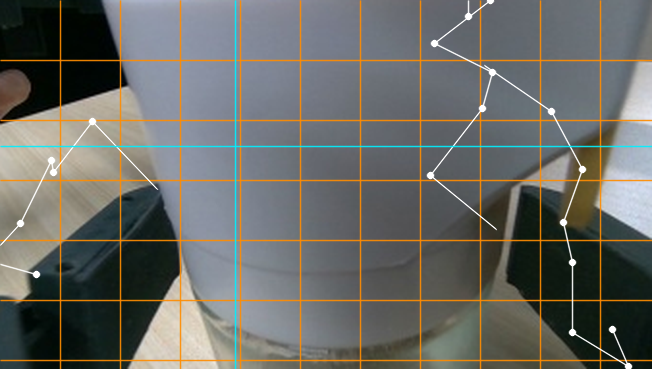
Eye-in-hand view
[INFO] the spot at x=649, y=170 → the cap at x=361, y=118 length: 301 mm.
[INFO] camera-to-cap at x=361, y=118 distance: 50 mm.
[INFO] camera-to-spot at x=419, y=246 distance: 62 mm.
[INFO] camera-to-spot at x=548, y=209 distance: 85 mm.
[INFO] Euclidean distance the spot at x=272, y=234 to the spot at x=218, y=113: 18 mm.
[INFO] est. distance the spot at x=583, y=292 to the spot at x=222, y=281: 63 mm.
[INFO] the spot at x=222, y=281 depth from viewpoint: 68 mm.
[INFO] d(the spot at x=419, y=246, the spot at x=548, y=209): 38 mm.
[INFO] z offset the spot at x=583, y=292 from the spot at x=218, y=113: 26 mm.
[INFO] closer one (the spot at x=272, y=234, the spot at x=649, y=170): The spot at x=272, y=234.
